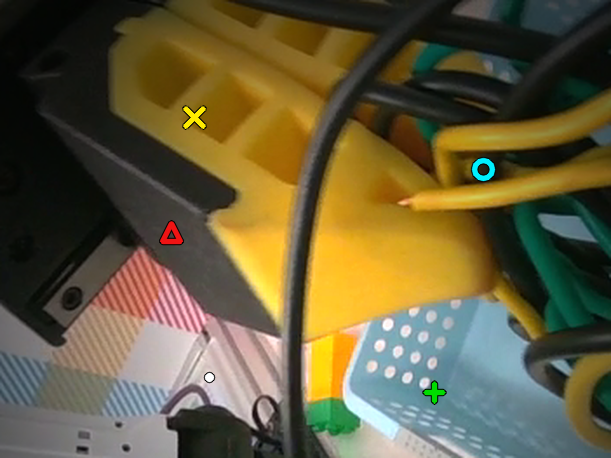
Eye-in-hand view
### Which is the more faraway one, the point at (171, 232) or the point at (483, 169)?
point at (171, 232)

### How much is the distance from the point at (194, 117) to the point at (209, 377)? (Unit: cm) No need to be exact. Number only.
71

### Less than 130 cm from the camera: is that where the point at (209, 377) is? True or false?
True

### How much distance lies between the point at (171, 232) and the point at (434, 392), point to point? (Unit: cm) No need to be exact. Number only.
40

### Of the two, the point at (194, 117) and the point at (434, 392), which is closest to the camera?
point at (194, 117)

